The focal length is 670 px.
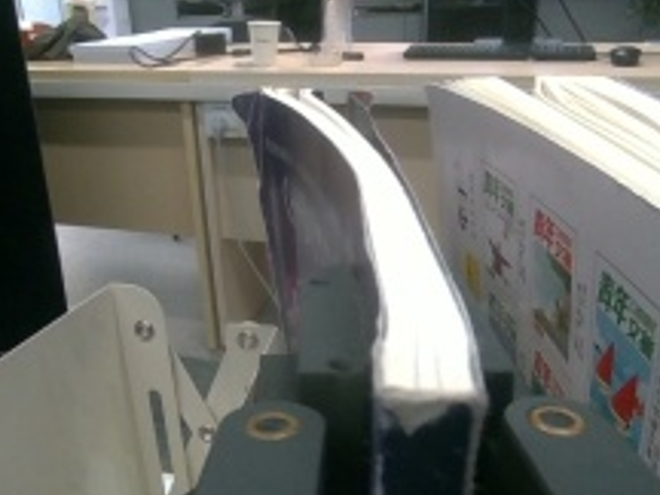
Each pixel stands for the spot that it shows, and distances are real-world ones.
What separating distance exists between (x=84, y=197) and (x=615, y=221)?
175.2 centimetres

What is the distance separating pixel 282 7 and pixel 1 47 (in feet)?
12.295

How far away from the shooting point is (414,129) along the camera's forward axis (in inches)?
56.40

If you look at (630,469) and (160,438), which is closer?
(630,469)

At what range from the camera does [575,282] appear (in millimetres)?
131

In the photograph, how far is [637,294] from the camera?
0.107 m

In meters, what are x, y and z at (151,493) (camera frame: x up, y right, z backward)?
(-0.125, -0.091, -0.330)

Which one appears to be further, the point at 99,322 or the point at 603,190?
the point at 99,322

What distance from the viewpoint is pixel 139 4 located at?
4.560 metres

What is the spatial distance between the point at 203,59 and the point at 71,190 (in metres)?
0.480

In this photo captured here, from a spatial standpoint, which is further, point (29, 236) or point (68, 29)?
point (68, 29)

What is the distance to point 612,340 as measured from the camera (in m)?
0.117

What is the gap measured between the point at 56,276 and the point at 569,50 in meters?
1.265

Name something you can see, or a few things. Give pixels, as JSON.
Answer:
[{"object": "upright purple book", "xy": [389, 349]}]

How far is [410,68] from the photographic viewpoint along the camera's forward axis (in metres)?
1.479

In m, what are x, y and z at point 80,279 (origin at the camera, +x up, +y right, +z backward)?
(-0.113, -0.864, -2.283)

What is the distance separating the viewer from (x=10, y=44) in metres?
1.224

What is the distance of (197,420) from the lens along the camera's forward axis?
31.1 cm
